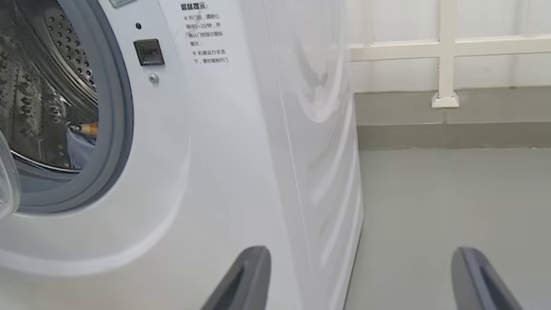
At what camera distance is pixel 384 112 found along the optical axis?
114.4 centimetres

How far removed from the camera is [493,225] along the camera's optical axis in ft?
2.63

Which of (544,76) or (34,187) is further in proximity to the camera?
(544,76)

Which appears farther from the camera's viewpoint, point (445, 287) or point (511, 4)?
point (511, 4)

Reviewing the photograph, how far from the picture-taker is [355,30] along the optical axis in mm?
1125

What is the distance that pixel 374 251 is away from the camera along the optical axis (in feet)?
2.64

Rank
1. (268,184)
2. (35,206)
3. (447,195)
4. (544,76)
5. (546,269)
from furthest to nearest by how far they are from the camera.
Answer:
1. (544,76)
2. (447,195)
3. (546,269)
4. (35,206)
5. (268,184)

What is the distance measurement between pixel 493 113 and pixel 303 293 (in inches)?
31.93

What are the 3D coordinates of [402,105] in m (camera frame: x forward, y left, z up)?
(1.174, -0.332, 0.130)

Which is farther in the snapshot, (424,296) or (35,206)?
(424,296)

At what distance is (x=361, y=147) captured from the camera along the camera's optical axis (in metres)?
1.15

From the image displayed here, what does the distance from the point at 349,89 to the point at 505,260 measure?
0.39m

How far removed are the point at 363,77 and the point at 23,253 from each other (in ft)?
2.95

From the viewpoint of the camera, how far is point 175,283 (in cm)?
51.6

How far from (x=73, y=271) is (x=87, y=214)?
82 millimetres

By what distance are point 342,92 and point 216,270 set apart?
31.9 centimetres

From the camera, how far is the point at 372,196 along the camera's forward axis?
3.216ft

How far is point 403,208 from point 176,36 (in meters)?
0.66

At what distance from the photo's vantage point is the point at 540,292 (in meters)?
0.63

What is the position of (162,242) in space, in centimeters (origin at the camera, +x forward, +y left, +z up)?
(49.0, 11.4, -9.2)

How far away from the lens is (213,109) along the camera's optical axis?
0.40 metres

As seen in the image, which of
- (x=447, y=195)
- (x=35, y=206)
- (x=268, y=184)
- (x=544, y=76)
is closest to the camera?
(x=268, y=184)

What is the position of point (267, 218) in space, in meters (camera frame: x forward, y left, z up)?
(0.438, 0.007, -0.061)
